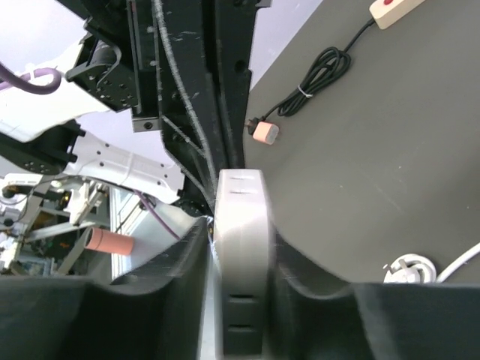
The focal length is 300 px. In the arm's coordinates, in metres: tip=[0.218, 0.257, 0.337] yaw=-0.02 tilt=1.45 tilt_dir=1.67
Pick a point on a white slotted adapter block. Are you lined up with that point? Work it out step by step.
White slotted adapter block: pixel (241, 247)
Where the gripper would land, going straight down: (421, 295)
Error right in the picture ≈ 0.035 m, ignoring height (the point only appears left of the landing spot because of the viewpoint)
Error up in the picture ≈ -0.027 m, ignoring height (the point only appears above the landing spot because of the viewpoint)
Picture right, in the arm's axes = (cos(yaw), sin(yaw)) = (cos(-0.02), sin(-0.02)) = (1.000, -0.020)
Picture up, in the arm's axes = (-sin(yaw), cos(yaw)) = (0.020, 1.000)
Move = error right × picture right + error up × picture up = 0.035 × (1.000, -0.020) + (-0.027) × (0.020, 1.000) = (0.034, -0.028) m
New position = tip + move = (0.218, 0.257) + (0.034, -0.028) = (0.252, 0.229) m
Distance to move = √(0.034² + (-0.028)²) = 0.044 m
Lined up (within 0.02 m)? 0.044 ≥ 0.02, so no
